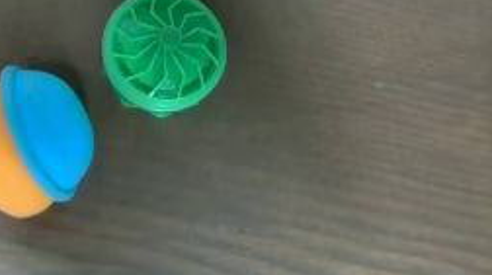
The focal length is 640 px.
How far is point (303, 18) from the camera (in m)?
0.30
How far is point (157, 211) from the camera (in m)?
0.27
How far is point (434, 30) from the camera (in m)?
0.31
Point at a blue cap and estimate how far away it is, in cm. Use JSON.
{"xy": [51, 127], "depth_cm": 22.9}
